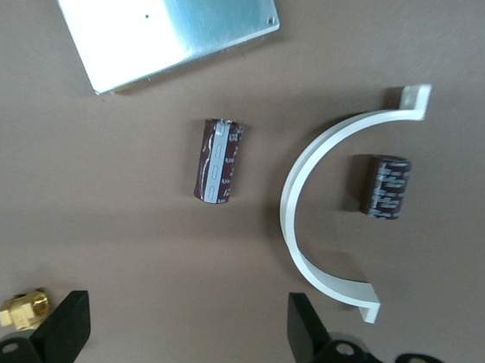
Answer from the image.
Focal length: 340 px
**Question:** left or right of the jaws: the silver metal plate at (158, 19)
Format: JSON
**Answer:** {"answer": "left"}

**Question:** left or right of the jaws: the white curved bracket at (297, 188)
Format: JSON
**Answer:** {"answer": "right"}

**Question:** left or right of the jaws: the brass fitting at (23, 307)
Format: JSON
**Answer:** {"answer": "left"}

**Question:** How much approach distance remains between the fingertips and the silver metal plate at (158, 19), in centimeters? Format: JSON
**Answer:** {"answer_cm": 6.5}

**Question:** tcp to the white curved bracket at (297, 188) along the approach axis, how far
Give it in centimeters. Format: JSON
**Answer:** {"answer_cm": 9.9}

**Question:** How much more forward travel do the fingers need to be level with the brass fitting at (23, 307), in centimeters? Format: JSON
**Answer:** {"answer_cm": 13.0}

